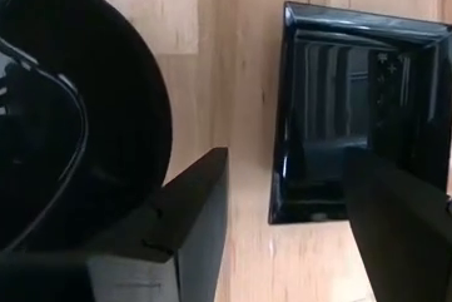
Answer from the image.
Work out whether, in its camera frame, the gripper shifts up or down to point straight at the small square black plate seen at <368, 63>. up
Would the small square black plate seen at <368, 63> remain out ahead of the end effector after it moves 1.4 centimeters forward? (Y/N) Y.
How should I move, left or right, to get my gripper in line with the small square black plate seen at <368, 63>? right
